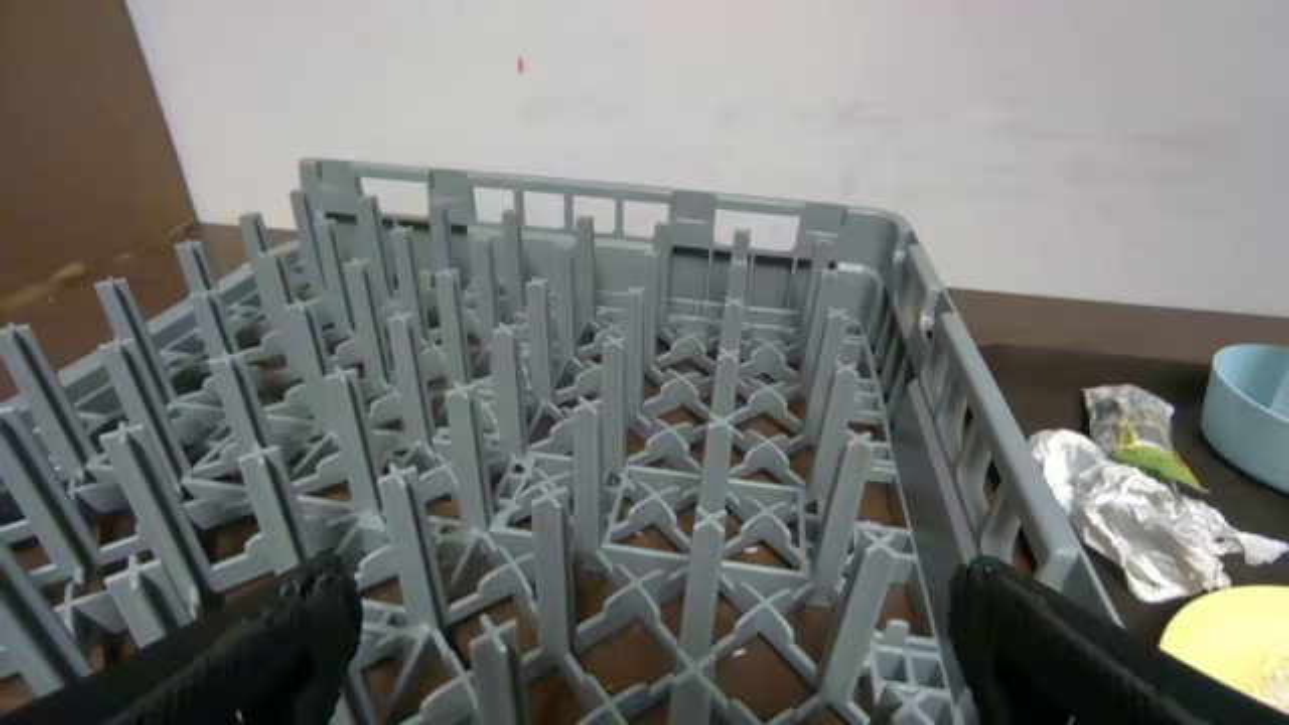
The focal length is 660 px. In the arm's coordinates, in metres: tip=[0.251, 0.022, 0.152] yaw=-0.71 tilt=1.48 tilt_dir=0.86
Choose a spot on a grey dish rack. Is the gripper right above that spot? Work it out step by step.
Grey dish rack: pixel (395, 351)
Spot straight below the gripper: below the picture
Offset right in the picture ≈ -0.123 m
Offset up in the picture ≈ 0.216 m
Picture right, in the arm's axes = (cos(yaw), sin(yaw)) = (cos(-0.71), sin(-0.71)) = (0.758, -0.652)
Picture up, in the arm's axes = (-sin(yaw), cos(yaw)) = (0.652, 0.758)
Move = offset right × picture right + offset up × picture up = -0.123 × (0.758, -0.652) + 0.216 × (0.652, 0.758) = (0.048, 0.244) m
New position = tip + move = (0.251, 0.022) + (0.048, 0.244) = (0.299, 0.266) m
Length of the move = √(0.048² + 0.244²) = 0.249 m
Lined up (within 0.02 m)? 0.249 ≥ 0.02, so no
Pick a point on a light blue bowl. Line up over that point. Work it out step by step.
Light blue bowl: pixel (1241, 436)
Spot straight below the gripper: below the picture
Offset right in the picture ≈ 0.351 m
Offset up in the picture ≈ 0.238 m
Picture right, in the arm's axes = (cos(yaw), sin(yaw)) = (cos(-0.71), sin(-0.71)) = (0.758, -0.652)
Picture up, in the arm's axes = (-sin(yaw), cos(yaw)) = (0.652, 0.758)
Move = offset right × picture right + offset up × picture up = 0.351 × (0.758, -0.652) + 0.238 × (0.652, 0.758) = (0.421, -0.048) m
New position = tip + move = (0.251, 0.022) + (0.421, -0.048) = (0.672, -0.026) m
Length of the move = √(0.421² + (-0.048)²) = 0.424 m
Lined up already (within 0.02 m)? 0.424 ≥ 0.02, so no
